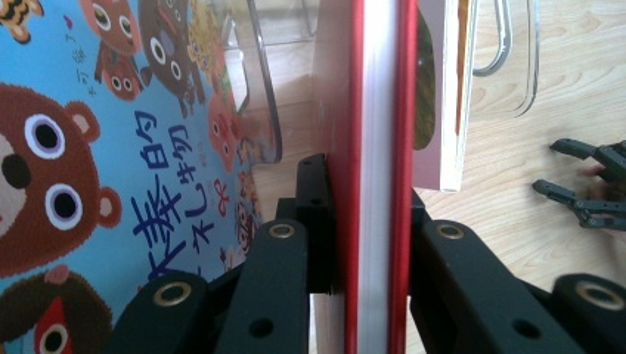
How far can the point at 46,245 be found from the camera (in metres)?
0.077

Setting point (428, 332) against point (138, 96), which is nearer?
point (428, 332)

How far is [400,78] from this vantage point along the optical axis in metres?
0.065

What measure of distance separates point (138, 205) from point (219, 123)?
115 mm

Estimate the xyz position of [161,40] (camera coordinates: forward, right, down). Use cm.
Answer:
(15.6, -7.4, -6.7)

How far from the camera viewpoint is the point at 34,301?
0.072m

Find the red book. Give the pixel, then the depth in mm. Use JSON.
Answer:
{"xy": [380, 111], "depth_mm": 66}

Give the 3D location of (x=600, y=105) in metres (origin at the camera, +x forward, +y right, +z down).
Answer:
(0.436, 0.394, -0.098)

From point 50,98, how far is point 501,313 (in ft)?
0.378

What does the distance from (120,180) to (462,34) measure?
0.632 ft

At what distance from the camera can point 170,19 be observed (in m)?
0.171

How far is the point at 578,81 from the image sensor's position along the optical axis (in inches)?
16.53

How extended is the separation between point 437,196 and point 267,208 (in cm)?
18.9

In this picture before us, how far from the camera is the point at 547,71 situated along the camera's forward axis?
400 millimetres

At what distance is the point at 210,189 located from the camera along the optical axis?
7.16 inches

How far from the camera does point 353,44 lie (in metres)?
0.065

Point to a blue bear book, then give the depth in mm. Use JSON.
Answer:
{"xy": [111, 148], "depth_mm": 106}

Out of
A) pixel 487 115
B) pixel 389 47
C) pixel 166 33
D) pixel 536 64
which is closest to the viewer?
pixel 389 47

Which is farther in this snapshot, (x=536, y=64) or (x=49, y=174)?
(x=536, y=64)
